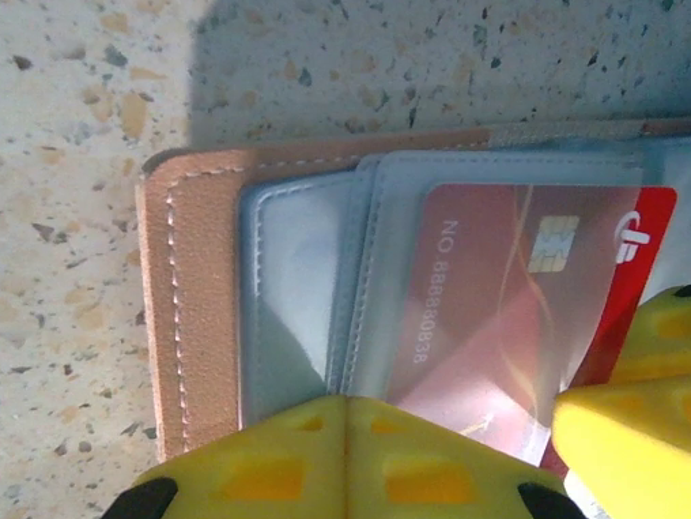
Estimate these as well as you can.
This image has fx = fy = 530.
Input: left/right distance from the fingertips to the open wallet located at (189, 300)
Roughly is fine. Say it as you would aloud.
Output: left: one inch
